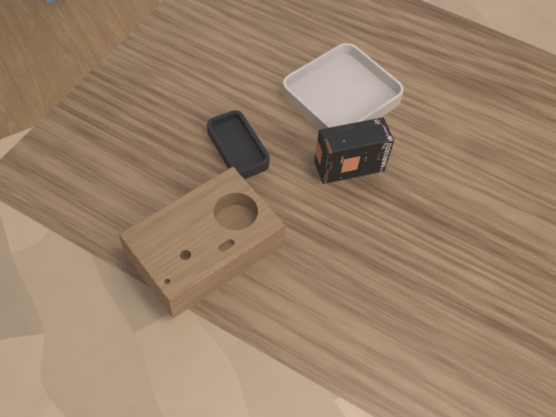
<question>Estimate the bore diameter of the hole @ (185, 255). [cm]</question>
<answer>0.9</answer>
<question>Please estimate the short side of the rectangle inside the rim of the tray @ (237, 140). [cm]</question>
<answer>2.9</answer>
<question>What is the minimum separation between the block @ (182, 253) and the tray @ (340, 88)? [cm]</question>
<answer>10.6</answer>
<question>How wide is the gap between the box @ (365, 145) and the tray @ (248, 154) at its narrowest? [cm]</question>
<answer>4.2</answer>
